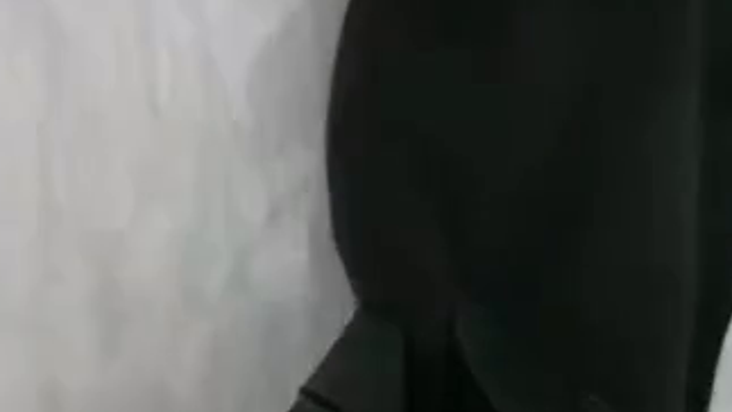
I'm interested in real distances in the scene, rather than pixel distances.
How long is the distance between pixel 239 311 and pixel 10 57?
7.2cm

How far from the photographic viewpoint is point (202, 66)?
0.157 meters

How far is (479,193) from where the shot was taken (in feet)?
0.493

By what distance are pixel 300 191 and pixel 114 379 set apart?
53 mm

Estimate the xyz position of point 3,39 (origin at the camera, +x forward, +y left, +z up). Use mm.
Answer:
(153, 76, 35)

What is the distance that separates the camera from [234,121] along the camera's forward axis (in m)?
0.156

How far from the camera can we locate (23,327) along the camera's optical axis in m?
0.143

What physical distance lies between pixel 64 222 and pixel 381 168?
0.214ft

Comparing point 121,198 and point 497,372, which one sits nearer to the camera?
point 497,372

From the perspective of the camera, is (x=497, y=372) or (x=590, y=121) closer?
(x=497, y=372)

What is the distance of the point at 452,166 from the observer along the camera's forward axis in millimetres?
151

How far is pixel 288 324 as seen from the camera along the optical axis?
0.149m

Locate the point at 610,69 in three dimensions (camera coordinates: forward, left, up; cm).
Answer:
(16.0, -5.3, 3.0)

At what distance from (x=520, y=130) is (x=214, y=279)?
70mm

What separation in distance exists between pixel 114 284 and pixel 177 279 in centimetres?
1.2

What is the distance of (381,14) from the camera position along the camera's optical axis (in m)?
0.156

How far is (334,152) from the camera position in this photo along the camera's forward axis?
15.2 cm

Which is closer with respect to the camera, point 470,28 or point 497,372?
point 497,372

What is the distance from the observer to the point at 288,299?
0.493 ft

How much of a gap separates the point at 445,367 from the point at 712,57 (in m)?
0.120

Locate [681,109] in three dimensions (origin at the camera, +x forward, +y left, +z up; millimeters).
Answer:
(162, -70, 21)
